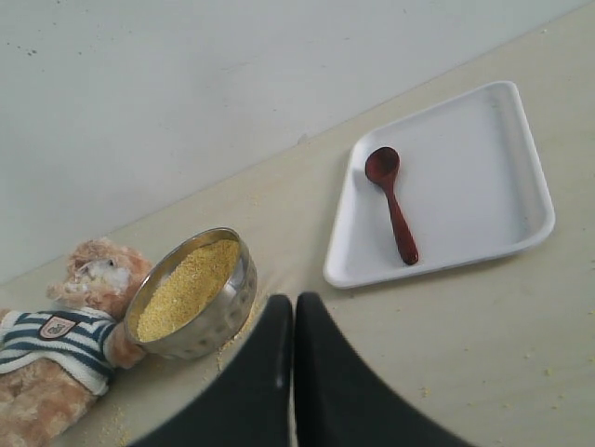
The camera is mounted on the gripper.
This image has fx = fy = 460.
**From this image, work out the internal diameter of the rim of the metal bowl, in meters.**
0.132 m

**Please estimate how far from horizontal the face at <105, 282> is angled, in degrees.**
53°

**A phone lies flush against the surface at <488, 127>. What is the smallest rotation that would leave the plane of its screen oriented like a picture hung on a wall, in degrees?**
89°

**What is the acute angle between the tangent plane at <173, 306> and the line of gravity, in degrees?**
73°

